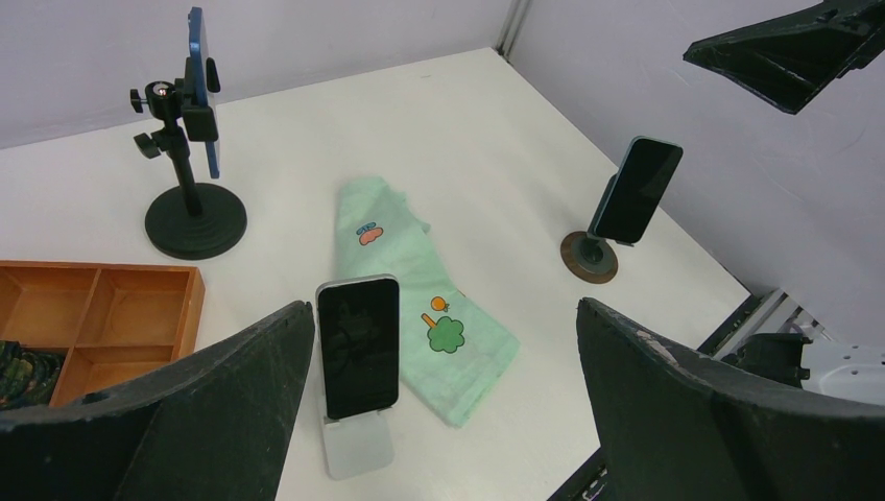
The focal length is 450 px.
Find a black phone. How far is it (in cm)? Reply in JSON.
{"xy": [358, 303], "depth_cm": 37.7}
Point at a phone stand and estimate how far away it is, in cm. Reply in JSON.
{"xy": [358, 443], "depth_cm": 46.4}
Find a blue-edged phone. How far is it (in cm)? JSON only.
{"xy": [197, 47], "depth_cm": 35.6}
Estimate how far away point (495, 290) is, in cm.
61.6
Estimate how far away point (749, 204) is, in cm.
74.9
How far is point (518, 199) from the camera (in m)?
0.73
